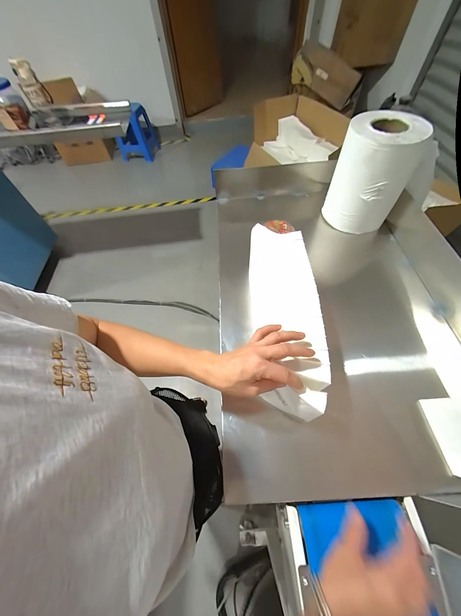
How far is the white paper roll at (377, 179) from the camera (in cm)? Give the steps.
Edges: (398, 110), (357, 234)
Physical span ≈ 34.6 cm
Span in the image = √((398 - 357)² + (234 - 110)²) = 131 px
Focal length ≈ 230 px
Distance = focal length · physical span / span in the image = 230 · 34.6 / 131 = 60.7 cm
